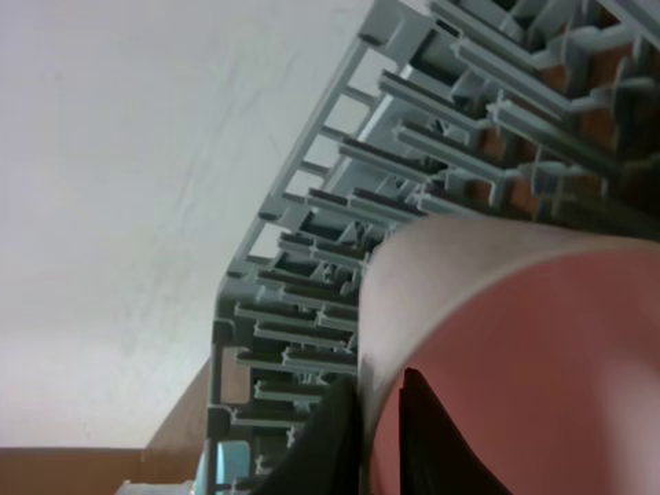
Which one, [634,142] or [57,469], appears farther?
[57,469]

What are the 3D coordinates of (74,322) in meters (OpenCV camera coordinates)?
(-0.406, 0.120, 0.750)

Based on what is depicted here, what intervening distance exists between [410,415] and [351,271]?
1.148ft

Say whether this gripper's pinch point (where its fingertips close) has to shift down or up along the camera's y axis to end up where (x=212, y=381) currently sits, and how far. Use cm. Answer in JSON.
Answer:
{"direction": "down", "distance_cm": 9.4}

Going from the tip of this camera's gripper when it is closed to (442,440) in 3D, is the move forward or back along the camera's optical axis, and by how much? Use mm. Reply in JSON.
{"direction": "back", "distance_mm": 32}

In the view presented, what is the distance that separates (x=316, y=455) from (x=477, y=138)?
288mm

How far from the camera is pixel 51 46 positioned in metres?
0.41

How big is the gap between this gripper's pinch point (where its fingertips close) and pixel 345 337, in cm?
30.9

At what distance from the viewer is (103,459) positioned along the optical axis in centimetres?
125.2

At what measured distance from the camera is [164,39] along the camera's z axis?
402mm

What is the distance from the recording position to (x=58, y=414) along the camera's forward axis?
3.446ft

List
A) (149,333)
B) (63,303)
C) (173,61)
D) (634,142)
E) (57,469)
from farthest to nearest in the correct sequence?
(57,469), (149,333), (63,303), (173,61), (634,142)

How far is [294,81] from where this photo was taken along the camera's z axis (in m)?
0.44

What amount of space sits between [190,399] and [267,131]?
0.68 meters

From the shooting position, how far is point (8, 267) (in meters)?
0.63

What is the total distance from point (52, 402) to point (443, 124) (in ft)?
3.38

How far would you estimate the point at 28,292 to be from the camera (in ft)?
2.22

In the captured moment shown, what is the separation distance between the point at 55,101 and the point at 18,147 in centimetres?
8.0

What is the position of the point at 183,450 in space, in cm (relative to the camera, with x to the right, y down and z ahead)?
(-28.3, 39.6, 89.7)

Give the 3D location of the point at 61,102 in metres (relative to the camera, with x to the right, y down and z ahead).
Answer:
(-0.255, -0.139, 0.447)

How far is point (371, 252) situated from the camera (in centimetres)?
40.0

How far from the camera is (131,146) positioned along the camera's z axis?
1.602 ft

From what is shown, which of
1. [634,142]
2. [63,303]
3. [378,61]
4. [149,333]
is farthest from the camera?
[149,333]

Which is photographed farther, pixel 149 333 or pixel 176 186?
pixel 149 333

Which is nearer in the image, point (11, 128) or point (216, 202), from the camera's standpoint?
point (11, 128)

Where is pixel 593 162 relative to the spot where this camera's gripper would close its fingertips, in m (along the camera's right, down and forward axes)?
(0.114, -0.074, 0.101)

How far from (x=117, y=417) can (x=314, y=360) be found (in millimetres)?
971
